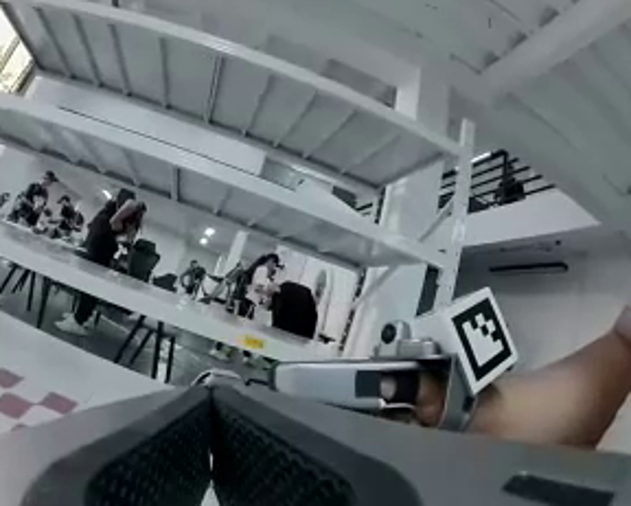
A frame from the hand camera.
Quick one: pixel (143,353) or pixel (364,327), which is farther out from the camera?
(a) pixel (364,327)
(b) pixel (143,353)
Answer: b
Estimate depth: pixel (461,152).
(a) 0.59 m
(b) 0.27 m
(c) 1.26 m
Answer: c
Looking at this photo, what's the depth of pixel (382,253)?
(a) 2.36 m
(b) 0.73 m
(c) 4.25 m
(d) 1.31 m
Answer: d
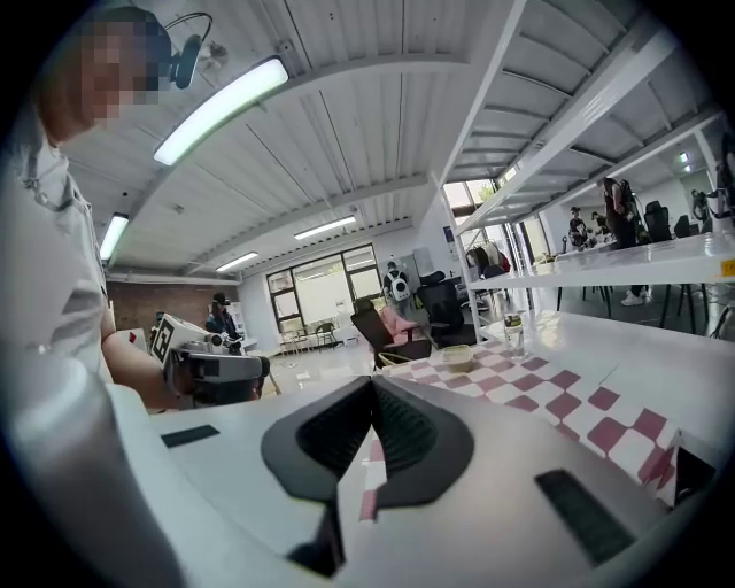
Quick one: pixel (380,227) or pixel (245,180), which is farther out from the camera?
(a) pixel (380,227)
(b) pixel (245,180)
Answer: a
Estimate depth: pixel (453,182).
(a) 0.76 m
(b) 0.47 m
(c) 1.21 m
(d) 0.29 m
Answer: c
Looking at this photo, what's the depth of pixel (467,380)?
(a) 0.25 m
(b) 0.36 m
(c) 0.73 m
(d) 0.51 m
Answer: d
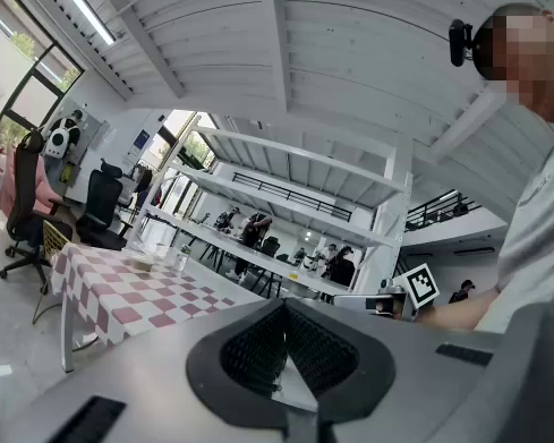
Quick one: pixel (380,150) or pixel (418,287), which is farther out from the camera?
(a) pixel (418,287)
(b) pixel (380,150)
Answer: b
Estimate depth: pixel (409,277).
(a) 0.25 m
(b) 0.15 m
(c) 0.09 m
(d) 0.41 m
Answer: a
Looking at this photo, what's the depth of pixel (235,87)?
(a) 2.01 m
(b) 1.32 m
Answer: a
